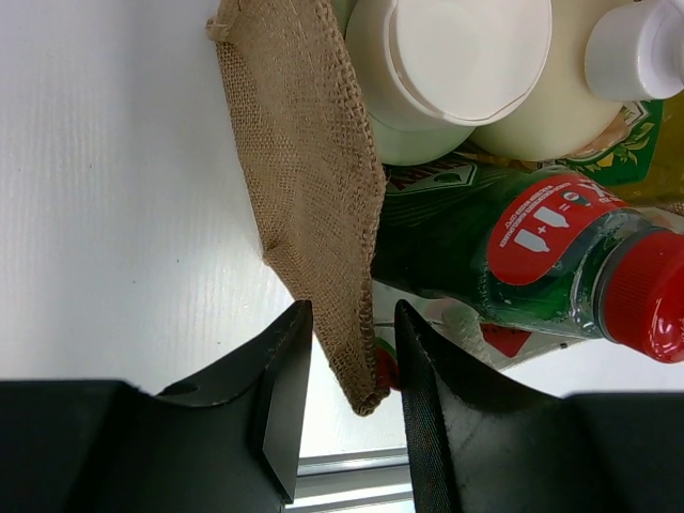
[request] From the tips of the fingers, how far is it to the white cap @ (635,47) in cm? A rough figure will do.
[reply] 12 cm
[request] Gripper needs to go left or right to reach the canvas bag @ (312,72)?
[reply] Left
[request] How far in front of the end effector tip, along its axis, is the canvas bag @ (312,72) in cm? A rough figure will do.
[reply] 4 cm
